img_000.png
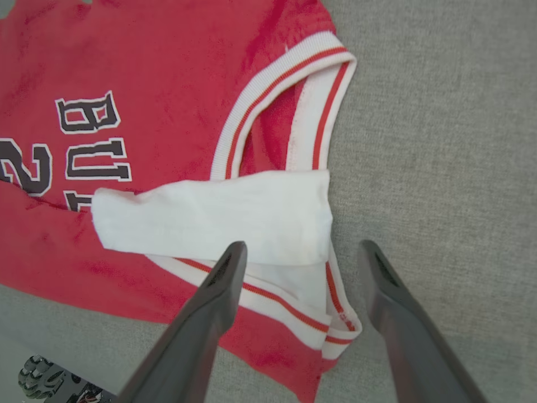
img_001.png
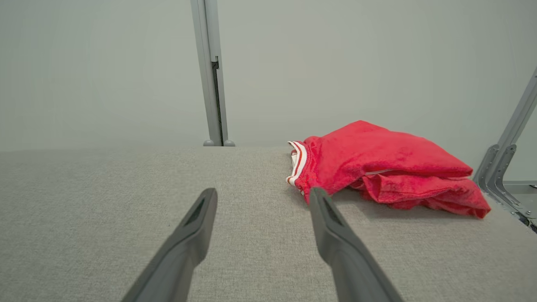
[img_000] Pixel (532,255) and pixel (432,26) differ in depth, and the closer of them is pixel (532,255).
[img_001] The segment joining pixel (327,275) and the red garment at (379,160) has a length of 150 mm.
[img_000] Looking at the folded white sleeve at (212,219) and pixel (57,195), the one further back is pixel (57,195).
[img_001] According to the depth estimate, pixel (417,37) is 688 mm from the camera.
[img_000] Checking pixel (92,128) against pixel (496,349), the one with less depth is pixel (496,349).
